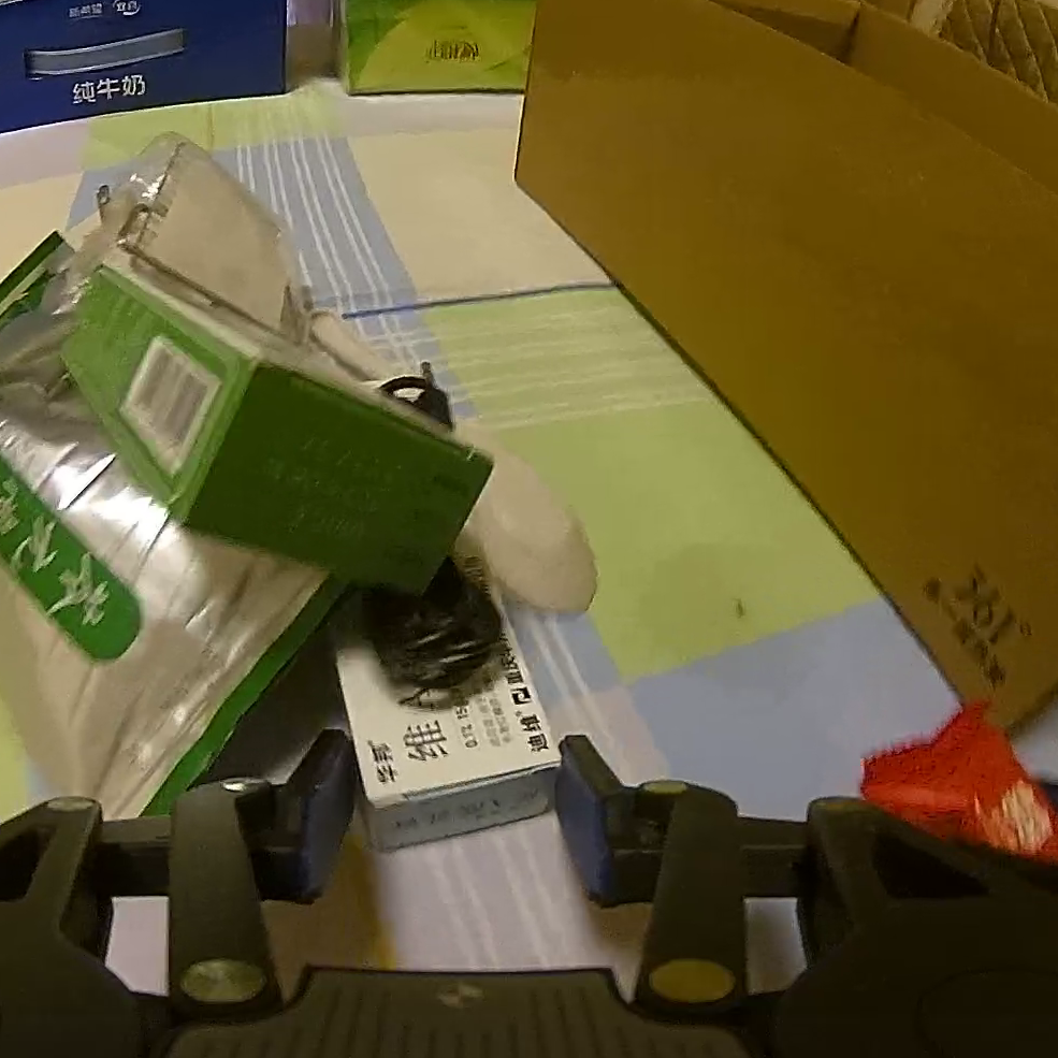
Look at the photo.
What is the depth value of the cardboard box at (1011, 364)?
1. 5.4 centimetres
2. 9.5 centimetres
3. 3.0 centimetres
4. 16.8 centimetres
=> 4
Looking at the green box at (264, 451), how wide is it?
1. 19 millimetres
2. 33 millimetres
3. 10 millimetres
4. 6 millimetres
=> 2
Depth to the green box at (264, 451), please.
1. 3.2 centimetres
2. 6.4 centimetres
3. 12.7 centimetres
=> 3
